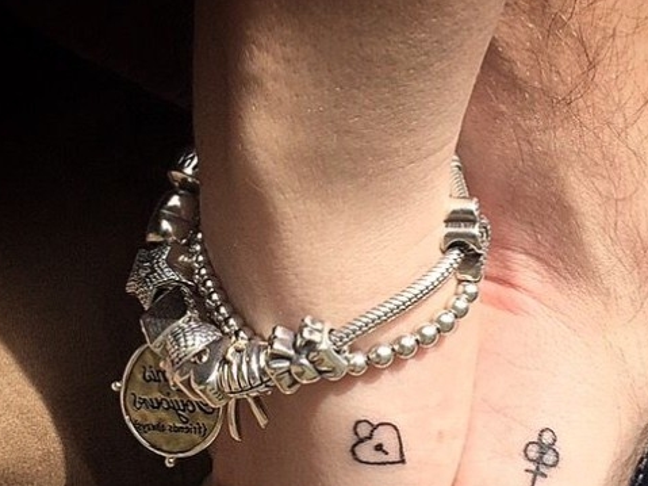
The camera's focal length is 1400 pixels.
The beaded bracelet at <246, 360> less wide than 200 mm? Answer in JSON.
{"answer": true}
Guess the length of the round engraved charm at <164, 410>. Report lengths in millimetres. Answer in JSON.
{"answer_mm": 22}
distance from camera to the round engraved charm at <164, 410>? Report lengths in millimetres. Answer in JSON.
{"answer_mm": 268}
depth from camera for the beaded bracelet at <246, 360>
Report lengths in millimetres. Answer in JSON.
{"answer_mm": 245}
